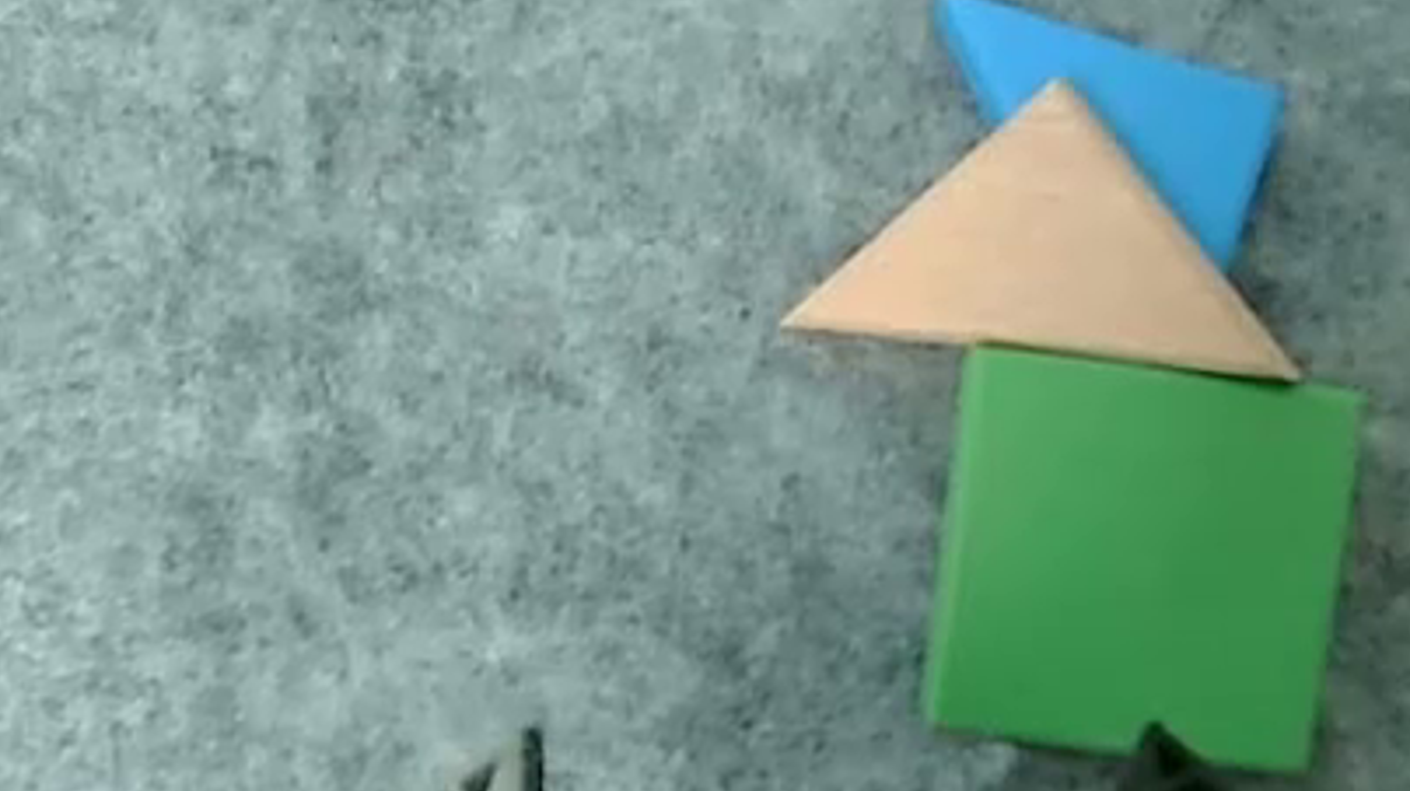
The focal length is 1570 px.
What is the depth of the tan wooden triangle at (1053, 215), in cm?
13.0
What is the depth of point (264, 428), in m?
0.149
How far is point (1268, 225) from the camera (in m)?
0.143
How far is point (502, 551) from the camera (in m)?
0.146
